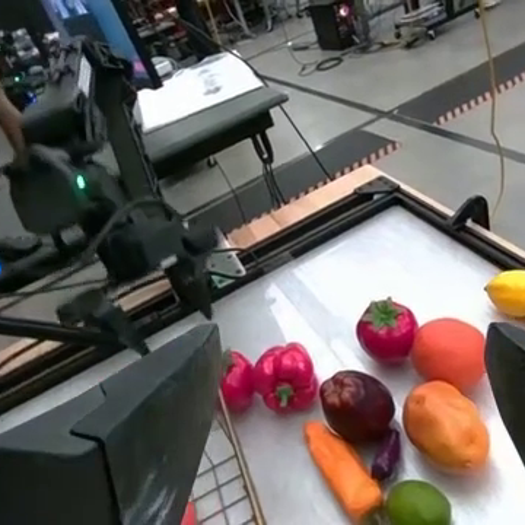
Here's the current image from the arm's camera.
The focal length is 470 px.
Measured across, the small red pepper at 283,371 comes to 7 cm.
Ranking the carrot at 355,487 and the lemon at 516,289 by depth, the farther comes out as the lemon.
